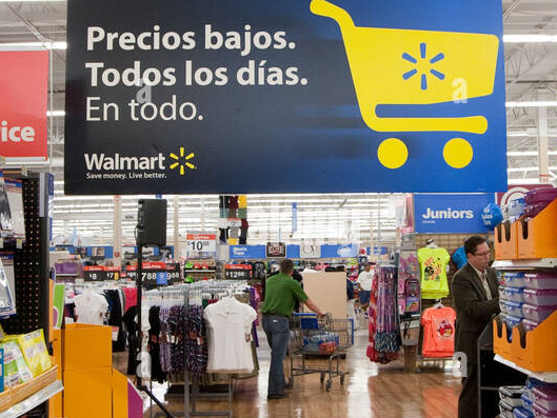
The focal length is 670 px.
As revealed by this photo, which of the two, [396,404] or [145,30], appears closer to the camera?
[145,30]

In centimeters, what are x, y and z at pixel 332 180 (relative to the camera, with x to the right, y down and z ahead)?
(19, -9, 234)

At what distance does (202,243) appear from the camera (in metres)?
19.4

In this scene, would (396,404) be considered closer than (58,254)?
Yes

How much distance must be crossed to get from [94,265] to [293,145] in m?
19.2

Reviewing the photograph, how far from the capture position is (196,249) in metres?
19.4

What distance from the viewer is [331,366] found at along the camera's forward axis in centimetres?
1064

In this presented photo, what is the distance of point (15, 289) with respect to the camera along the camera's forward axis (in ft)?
10.2

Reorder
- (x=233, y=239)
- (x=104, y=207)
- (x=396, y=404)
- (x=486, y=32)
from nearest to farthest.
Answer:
(x=486, y=32) < (x=396, y=404) < (x=233, y=239) < (x=104, y=207)

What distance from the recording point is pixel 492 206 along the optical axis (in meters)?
10.3

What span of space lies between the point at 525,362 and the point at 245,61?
1.72m

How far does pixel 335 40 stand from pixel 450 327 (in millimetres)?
8881

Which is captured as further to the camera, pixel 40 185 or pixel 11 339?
pixel 40 185

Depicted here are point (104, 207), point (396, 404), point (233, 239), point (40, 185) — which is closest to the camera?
point (40, 185)

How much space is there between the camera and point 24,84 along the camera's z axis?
3784 millimetres

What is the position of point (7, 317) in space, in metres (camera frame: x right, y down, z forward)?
(-1.24, 0.51, 3.06)

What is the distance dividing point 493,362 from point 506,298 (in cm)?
260

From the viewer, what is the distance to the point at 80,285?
43.5 feet

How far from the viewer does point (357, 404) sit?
831 cm

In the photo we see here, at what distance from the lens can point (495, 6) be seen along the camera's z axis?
97.5 inches

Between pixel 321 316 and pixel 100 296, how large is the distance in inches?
145

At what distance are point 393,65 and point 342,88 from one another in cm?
20

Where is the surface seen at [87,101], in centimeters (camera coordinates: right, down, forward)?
(-68, -37, 246)
